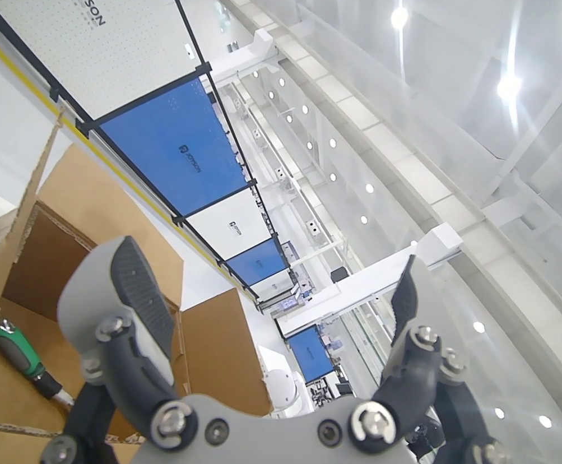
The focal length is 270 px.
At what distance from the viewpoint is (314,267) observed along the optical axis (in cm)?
715.7

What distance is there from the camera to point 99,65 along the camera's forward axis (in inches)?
75.53

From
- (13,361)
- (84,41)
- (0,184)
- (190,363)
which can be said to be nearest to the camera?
(13,361)

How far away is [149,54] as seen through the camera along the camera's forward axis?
79.08 inches

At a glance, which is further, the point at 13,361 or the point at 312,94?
the point at 312,94

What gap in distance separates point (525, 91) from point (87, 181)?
5303 millimetres

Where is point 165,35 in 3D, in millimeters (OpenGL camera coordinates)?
(-861, 1465, -1960)

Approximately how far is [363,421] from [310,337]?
681.6 centimetres

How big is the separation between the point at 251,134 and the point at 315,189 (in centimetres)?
236.8

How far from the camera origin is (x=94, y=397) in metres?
0.07

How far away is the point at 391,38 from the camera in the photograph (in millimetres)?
4972

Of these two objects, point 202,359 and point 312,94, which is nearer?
point 202,359

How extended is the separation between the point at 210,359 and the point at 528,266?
5918 millimetres

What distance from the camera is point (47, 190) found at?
295 mm

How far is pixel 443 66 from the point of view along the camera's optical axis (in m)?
4.47

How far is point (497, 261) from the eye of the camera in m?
4.63

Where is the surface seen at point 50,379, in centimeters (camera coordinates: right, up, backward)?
(-31.6, -20.1, -33.1)

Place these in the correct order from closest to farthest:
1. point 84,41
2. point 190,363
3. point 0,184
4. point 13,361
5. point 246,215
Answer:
1. point 13,361
2. point 190,363
3. point 0,184
4. point 84,41
5. point 246,215

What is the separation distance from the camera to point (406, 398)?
0.215ft

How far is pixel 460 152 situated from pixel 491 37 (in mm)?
1828

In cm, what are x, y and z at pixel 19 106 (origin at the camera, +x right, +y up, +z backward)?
(-160.9, 77.7, -153.1)

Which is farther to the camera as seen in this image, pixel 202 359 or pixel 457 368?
pixel 202 359

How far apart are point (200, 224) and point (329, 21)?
550.1 cm
